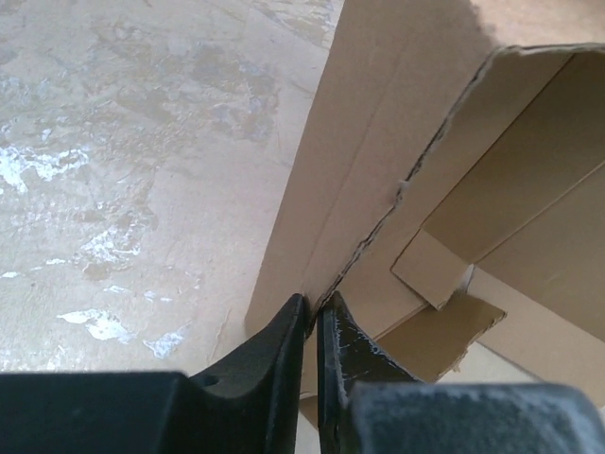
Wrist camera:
**Between point x=515, y=105 and point x=46, y=76, which is at greater depth?**
Point x=46, y=76

**How far does the camera sit from point x=439, y=311, in inches? No need to be exact.**
13 in

**Between point x=35, y=177 and point x=315, y=283, which is nearer the lens?**
Point x=315, y=283

**Estimate depth: point x=238, y=205. (Unit: inches) No need to be exact.**
12 in

**Please tell me the depth of point x=77, y=308 as seen from the camera. (Unit: inches) No need to be exact.**
10 in

**What is the Euclidean distance between point x=46, y=76 and point x=35, y=177, in inches? No need to be exact.**
3 in

